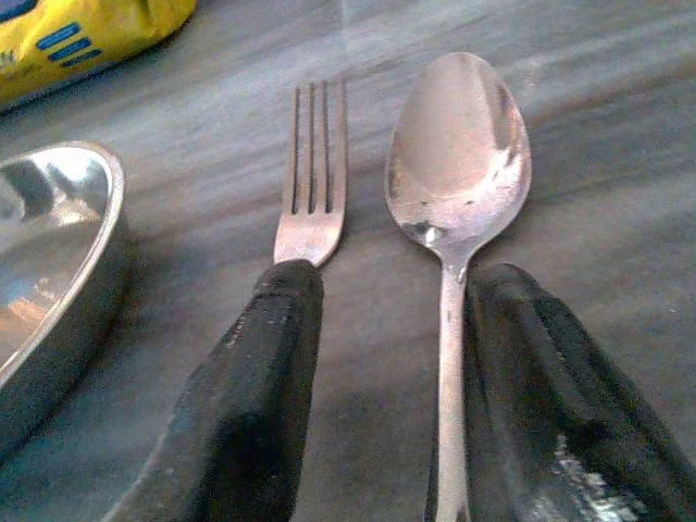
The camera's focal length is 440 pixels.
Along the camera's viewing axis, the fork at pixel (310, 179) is 0.16 m out.
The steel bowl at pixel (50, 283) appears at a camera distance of 0.17 m.
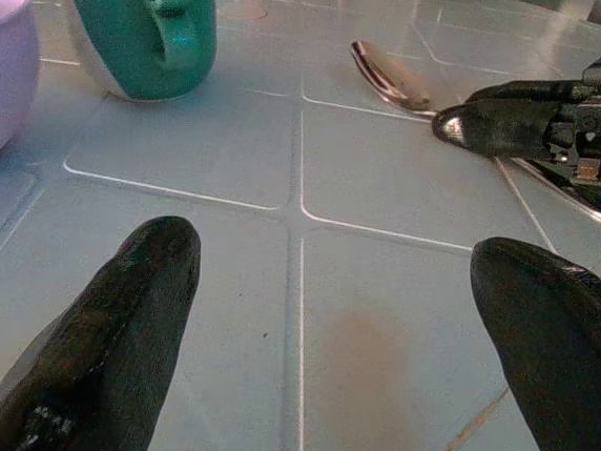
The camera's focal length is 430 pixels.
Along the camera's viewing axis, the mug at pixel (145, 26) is 0.19 m out.
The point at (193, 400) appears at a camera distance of 0.12 m.
